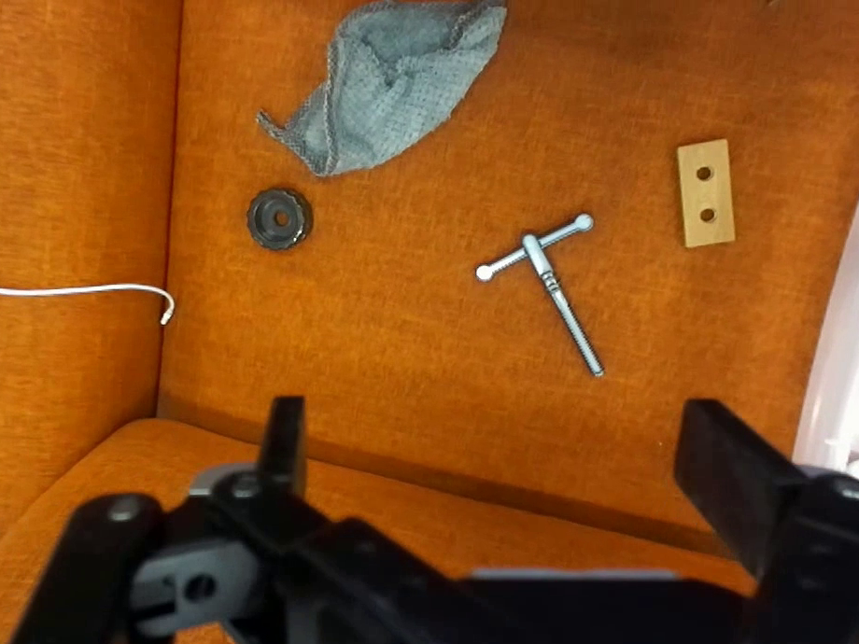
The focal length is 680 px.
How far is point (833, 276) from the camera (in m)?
0.601
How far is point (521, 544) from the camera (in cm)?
62.6
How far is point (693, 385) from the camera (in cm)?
65.1
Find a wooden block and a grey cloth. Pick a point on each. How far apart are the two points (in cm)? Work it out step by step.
Wooden block: at (707, 197), depth ≈ 59.8 cm
Grey cloth: at (412, 49), depth ≈ 63.0 cm
Offset across the image ≈ 29.2 cm
Depth offset = 63.0 − 59.8 = 3.2 cm
Straight-line distance = √(offset across the image² + depth offset²) = √(29.2² + 3.2²) = 29.4 cm
